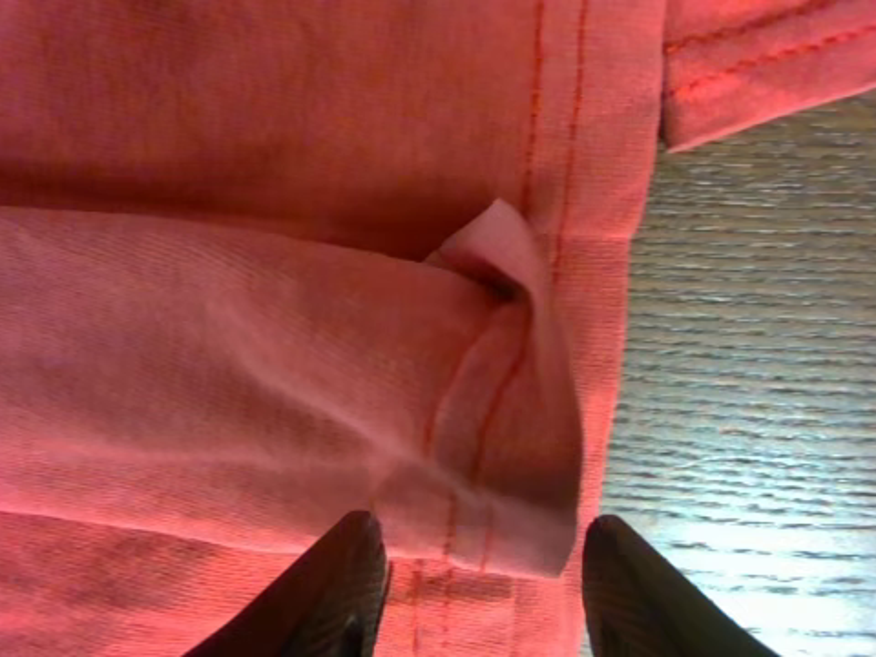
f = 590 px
the red cloth at 249,329 along-axis offset from the fingertips ... 1.5 cm
the red cloth at 249,329 left/right of gripper ... left
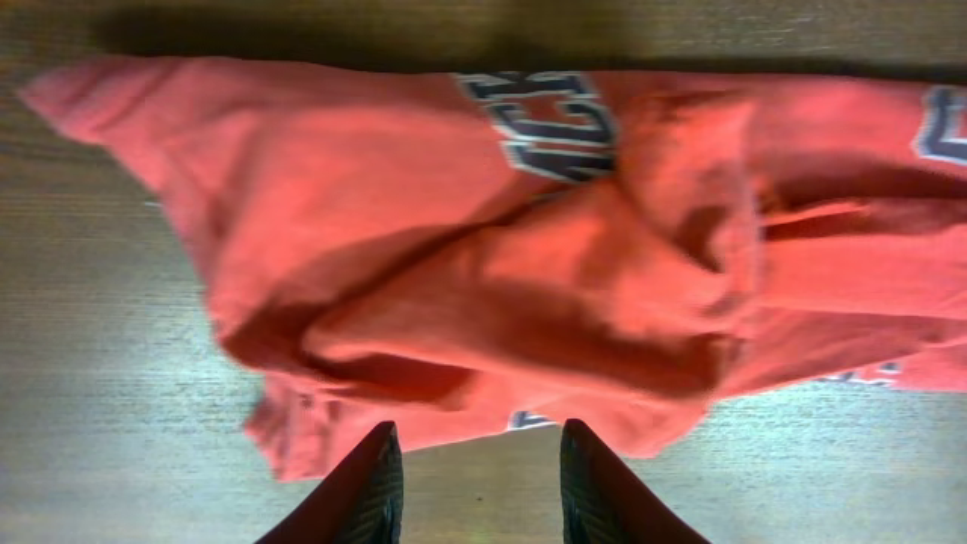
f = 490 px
the red cloth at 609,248 along-axis offset from the fingertips ... 8.4 cm
the red cloth left/right of gripper ... right
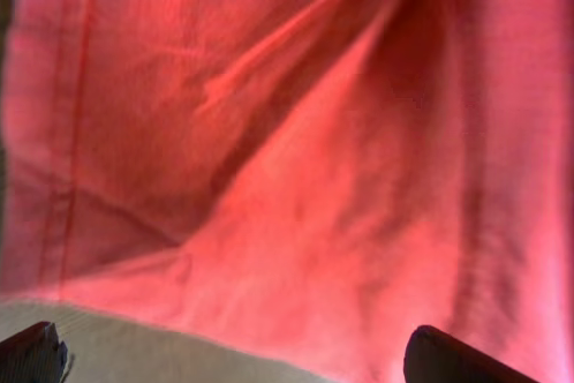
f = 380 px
the red cloth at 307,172 along-axis offset from the fingertips ... 6.0 cm
the red cloth left/right of gripper ... right
